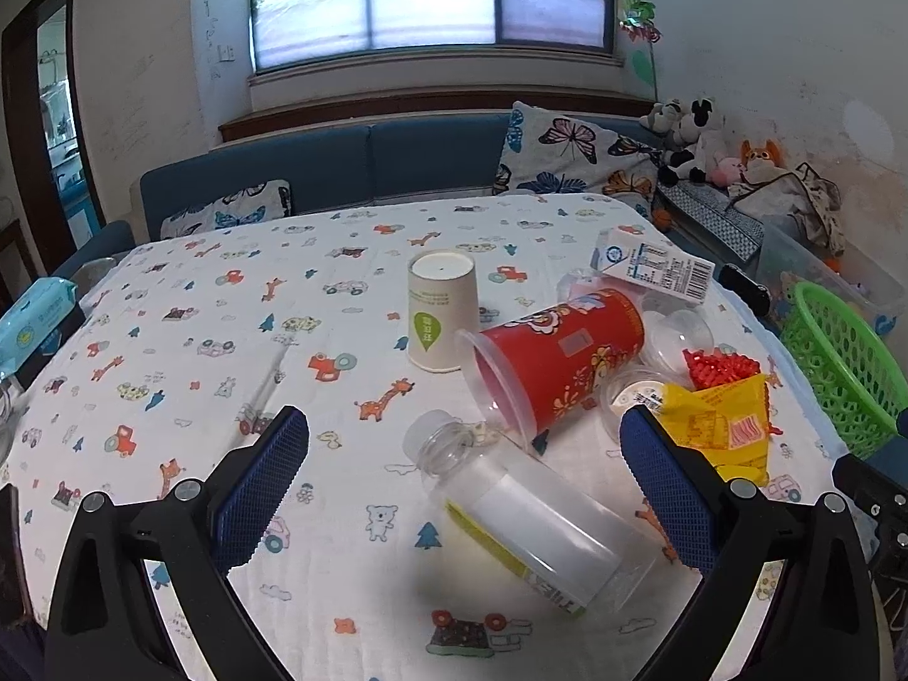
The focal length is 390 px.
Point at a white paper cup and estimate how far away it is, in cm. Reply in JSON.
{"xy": [442, 277], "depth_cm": 28.6}
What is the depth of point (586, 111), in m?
1.517
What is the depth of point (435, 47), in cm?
169.5
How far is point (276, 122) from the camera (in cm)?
142.5
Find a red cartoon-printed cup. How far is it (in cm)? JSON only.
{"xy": [540, 365], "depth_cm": 21.3}
